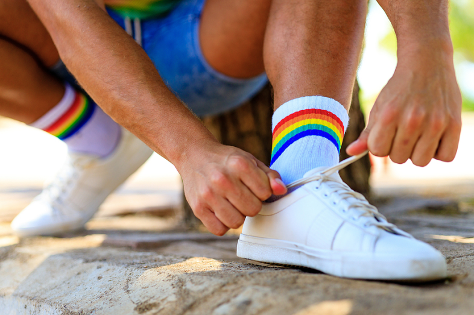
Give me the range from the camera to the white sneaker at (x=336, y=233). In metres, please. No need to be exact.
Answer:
0.77 metres.
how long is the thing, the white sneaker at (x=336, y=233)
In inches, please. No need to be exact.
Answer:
11 inches.
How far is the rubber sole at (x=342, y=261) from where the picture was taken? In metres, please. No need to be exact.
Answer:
0.75 metres.
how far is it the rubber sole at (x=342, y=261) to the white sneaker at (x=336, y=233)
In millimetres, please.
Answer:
39 millimetres.
